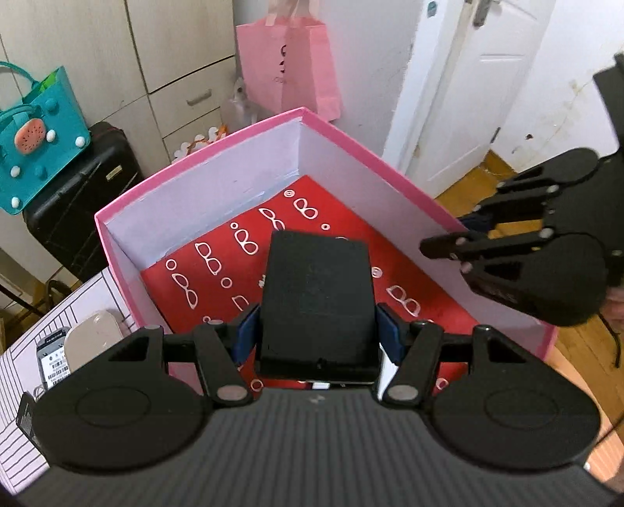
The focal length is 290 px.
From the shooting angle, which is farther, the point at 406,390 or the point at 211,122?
the point at 211,122

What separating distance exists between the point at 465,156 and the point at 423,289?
1139 mm

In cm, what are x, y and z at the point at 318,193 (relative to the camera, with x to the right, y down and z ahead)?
(0.5, -5.2, 31.0)

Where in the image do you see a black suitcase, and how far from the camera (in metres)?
(84, 203), 0.570 metres

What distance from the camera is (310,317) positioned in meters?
0.138

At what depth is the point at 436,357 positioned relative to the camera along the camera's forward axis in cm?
7.6

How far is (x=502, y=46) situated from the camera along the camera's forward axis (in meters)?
0.621

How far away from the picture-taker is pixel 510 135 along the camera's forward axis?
1.217 meters

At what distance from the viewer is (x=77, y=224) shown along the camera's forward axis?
0.581m

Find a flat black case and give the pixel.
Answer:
(317, 304)

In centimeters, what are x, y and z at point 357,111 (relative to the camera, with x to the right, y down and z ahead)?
(11.2, -33.4, 69.2)

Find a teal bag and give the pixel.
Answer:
[37, 140]

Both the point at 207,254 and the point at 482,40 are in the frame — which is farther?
the point at 482,40

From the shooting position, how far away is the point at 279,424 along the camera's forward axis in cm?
5.2

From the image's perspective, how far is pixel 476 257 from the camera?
0.175 m

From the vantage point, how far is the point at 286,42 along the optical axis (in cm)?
63.0

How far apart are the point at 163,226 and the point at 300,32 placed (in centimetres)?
57.8

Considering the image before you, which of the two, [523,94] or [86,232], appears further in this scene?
[523,94]

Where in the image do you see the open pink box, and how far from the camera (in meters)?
(203, 164), 0.237 meters

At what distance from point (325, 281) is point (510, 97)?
1.420m

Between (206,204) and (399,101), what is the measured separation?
0.519m
